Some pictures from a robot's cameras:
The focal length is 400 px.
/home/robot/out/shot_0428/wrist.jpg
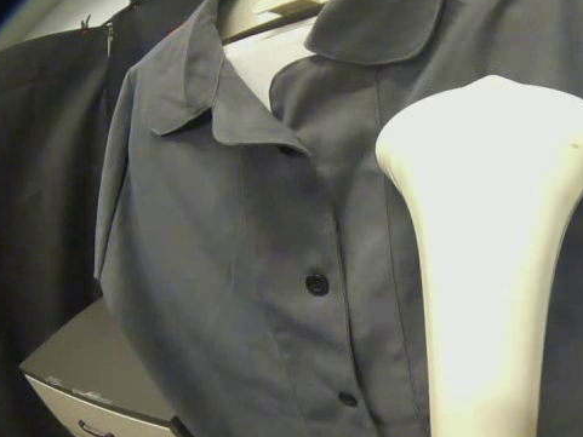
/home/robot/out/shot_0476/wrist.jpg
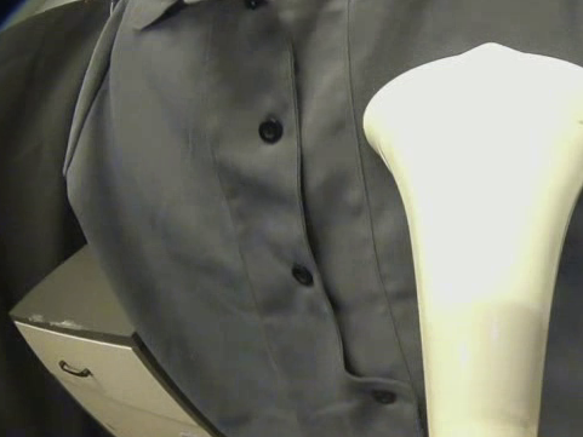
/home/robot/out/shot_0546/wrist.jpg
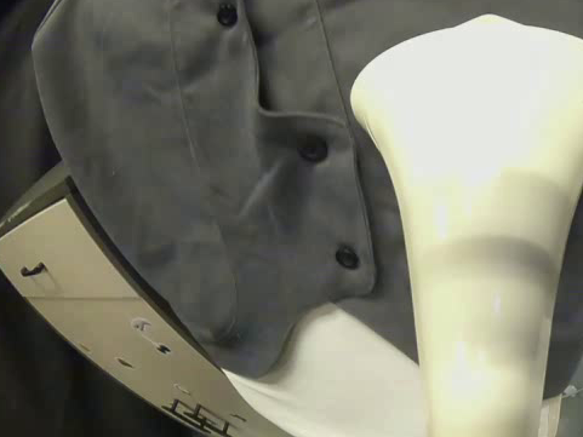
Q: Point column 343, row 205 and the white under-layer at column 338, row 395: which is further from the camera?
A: the white under-layer at column 338, row 395
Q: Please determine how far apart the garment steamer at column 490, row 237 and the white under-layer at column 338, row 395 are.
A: approx. 0.293 m
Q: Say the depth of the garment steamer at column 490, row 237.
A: approx. 0.096 m
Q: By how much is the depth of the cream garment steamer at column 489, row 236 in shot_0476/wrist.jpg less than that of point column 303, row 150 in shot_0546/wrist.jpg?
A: 0.116 m
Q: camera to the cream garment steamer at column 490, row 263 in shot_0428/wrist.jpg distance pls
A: approx. 0.095 m
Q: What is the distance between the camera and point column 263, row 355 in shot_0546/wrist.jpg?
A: approx. 0.340 m
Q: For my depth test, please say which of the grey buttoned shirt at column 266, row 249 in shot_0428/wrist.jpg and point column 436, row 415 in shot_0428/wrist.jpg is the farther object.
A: the grey buttoned shirt at column 266, row 249 in shot_0428/wrist.jpg
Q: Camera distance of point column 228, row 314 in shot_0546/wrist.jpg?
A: approx. 0.327 m
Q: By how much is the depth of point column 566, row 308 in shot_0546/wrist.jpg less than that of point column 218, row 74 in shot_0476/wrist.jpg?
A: 0.047 m
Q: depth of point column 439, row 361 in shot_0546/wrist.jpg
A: approx. 0.097 m
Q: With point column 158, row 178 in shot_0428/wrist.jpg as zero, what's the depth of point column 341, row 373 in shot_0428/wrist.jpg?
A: approx. -0.057 m
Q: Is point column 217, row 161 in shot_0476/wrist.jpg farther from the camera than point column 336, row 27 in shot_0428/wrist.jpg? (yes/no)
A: yes
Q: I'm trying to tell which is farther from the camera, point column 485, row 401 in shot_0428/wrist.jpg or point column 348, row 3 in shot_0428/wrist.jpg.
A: point column 348, row 3 in shot_0428/wrist.jpg
